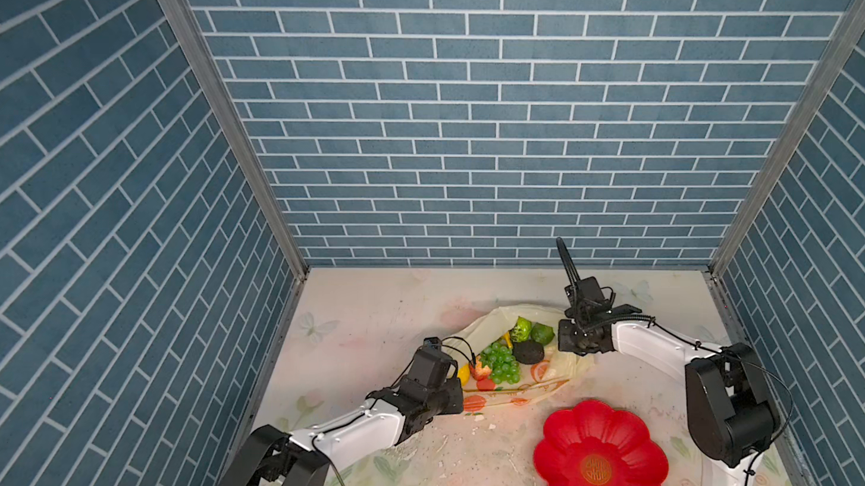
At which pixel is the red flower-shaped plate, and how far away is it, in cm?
(599, 464), 88.0 cm
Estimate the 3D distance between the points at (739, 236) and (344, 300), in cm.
106.8
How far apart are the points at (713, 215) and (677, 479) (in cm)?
68.4
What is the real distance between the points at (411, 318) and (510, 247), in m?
0.336
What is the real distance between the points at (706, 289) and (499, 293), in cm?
57.1
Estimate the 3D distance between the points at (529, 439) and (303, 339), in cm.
60.3
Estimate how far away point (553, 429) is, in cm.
89.5
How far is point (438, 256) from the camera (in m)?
1.243
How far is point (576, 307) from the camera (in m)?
0.816
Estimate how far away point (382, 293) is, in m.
1.175
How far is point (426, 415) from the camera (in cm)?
69.6
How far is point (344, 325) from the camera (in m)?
1.109
